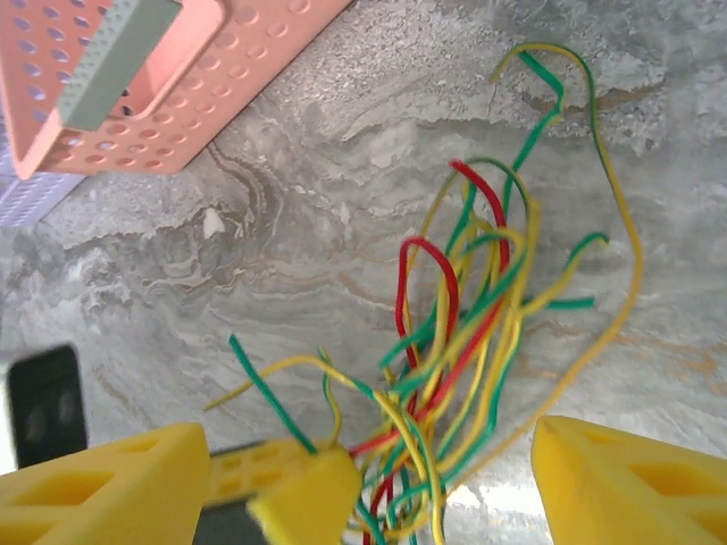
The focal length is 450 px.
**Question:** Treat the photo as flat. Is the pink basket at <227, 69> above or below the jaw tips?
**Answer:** In the photo, the pink basket at <227, 69> is above the jaw tips.

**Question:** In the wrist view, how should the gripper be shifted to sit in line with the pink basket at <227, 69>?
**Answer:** I'd say 2.4 inches to the left and 2.8 inches up.

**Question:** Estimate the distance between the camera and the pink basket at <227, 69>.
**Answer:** Close to 7.8 inches.

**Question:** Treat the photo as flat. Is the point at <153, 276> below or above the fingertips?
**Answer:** The point at <153, 276> appears above the fingertips in the photo.

